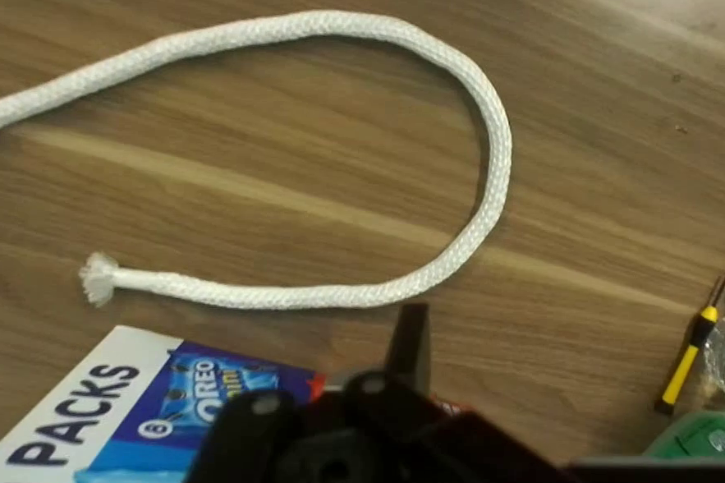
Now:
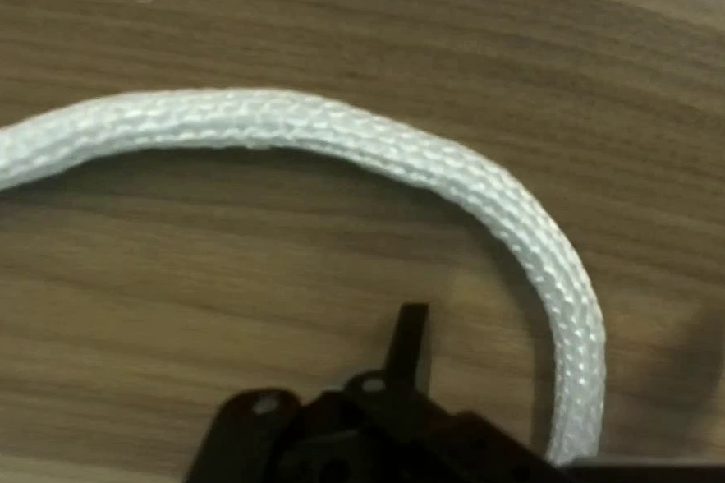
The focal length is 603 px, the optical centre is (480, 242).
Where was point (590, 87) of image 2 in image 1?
[522, 39]
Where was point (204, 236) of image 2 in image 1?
[352, 81]
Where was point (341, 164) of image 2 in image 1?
[416, 57]
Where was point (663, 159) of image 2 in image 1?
[550, 74]
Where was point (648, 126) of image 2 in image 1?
[544, 59]
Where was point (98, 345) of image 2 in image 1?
[295, 126]
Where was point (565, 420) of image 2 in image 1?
[499, 188]
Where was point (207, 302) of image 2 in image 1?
[348, 112]
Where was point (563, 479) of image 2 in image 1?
on the gripper
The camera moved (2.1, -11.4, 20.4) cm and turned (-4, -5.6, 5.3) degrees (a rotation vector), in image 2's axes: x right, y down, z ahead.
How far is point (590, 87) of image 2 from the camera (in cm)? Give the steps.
In image 1: (522, 39)
Lens distortion: small
With the camera's turn undone = (522, 39) rotated by (4, 5.6, -5.3) degrees = (562, -17)
Parallax in y = -17 - 87 = -104 px
Pixels from centre = -17 - 242 = -259 px
Depth = (focal length * move down - pixels from centre * move ahead) / parallax = (603 * (-11.4) - (-259) * 20.4) / (-104) = (-6874.2 - (-5283.6)) / (-104) = -1590.6 / (-104) = 15.3 cm
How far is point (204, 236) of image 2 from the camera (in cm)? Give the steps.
In image 1: (352, 81)
Lens distortion: small
With the camera's turn undone = (352, 81) rotated by (4, 5.6, -5.3) degrees = (394, 48)
Parallax in x = 394 - 204 = 190 px
Pixels from centre = 394 - 480 = -86 px
Depth = (focal length * move right - pixels from centre * move ahead) / parallax = (603 * 2.1 - (-86) * 20.4) / 190 = (1266.3 - (-1754.4)) / 190 = 3020.7 / 190 = 15.9 cm
